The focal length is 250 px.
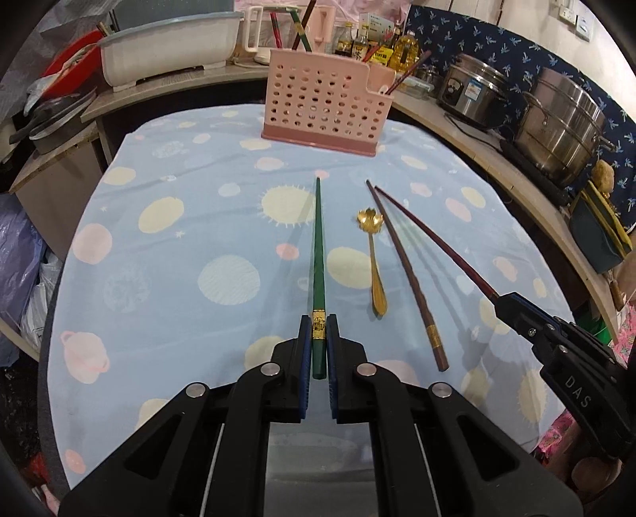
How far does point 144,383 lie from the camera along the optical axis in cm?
11.8

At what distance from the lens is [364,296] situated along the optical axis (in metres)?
0.196

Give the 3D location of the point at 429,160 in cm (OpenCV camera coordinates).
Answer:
(20.9, -18.4, 40.3)

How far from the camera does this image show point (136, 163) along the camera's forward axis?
25.7 cm

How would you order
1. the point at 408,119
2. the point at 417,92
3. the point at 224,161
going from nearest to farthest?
the point at 224,161 < the point at 408,119 < the point at 417,92

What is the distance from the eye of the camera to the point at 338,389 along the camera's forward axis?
0.229 ft

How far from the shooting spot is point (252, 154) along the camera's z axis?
1.000ft

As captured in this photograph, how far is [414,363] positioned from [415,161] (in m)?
0.348

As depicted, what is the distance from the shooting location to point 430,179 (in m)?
0.352

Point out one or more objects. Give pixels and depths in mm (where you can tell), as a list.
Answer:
- perforated pink plastic holder [324, 111]: 309 mm
- slim green chopstick [318, 255]
- dotted blue cloth [179, 259]: 185 mm

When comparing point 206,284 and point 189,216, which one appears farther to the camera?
point 189,216

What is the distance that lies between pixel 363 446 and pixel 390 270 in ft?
0.500

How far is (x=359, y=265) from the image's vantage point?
0.711 ft

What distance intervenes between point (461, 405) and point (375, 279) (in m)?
0.158

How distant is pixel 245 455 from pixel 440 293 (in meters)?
0.217

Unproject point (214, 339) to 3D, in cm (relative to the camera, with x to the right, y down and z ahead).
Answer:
(-7.2, 5.6, 15.2)

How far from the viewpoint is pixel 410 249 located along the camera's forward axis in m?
0.241

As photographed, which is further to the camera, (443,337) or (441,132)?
(441,132)
